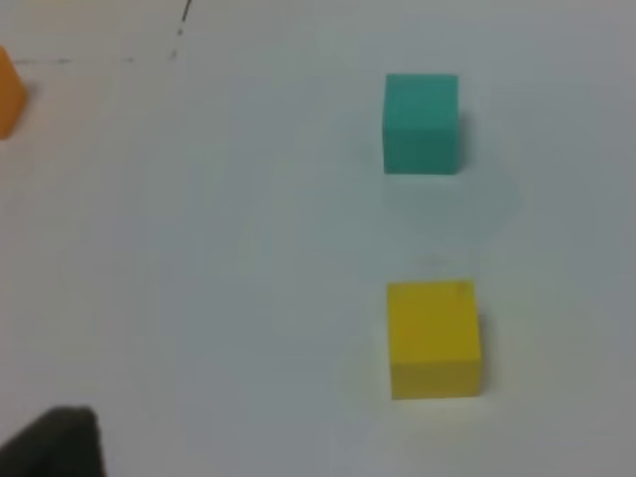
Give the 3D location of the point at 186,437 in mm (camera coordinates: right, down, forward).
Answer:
(-59, 89, 371)

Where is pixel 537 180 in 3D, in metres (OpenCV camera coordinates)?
(0.121, -0.032, 0.444)

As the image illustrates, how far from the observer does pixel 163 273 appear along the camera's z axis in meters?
0.43

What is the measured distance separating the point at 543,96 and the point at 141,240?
248 millimetres

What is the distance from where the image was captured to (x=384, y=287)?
0.41 meters

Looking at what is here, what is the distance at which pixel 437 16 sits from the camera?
21.14 inches

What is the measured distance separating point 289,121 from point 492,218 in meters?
0.14

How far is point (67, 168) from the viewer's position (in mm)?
481

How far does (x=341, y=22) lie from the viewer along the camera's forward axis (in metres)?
0.54

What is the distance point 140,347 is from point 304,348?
8.0 centimetres

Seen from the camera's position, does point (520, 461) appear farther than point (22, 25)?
No

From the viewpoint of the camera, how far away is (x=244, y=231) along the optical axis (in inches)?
17.36

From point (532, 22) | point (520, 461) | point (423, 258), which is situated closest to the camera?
point (520, 461)

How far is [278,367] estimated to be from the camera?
38.8cm

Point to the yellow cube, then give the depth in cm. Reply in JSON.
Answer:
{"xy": [434, 336], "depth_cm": 35.4}

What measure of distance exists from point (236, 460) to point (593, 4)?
1.222ft

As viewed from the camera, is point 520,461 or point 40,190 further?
point 40,190

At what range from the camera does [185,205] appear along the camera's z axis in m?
0.46
